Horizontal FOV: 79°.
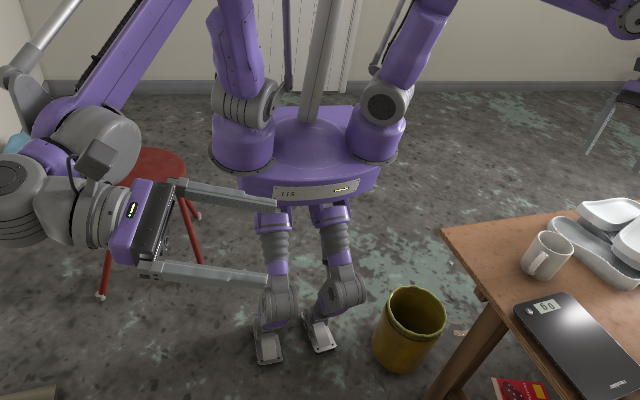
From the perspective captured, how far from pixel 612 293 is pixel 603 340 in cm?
18.9

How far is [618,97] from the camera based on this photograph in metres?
0.724

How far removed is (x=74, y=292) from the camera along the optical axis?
4.803 ft

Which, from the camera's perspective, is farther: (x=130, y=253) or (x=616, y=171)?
(x=616, y=171)

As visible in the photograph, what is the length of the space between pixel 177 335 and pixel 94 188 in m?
1.194

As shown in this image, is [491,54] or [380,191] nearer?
[380,191]

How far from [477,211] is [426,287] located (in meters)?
0.719

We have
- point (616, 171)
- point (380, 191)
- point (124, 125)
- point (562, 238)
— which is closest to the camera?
point (124, 125)

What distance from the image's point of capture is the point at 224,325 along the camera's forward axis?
1.445m

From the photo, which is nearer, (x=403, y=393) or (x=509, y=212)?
(x=403, y=393)

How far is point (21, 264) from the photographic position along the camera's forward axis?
5.004 ft

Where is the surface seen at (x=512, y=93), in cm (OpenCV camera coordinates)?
(185.5, -102.6, 373.8)

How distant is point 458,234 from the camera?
101.3 centimetres

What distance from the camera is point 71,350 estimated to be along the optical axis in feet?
4.258

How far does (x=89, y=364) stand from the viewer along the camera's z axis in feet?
4.171

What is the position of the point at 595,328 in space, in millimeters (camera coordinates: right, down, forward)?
(579, 270, 815)

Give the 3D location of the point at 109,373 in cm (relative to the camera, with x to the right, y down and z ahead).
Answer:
(-68.3, 56.3, 125.8)

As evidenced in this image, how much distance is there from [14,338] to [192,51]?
6.561 feet

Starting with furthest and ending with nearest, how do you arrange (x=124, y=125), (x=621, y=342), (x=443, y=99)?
1. (x=443, y=99)
2. (x=621, y=342)
3. (x=124, y=125)

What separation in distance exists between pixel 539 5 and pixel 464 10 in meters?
0.737

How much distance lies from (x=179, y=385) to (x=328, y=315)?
537 millimetres

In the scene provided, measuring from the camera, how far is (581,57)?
149.42 inches

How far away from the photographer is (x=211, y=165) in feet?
7.188
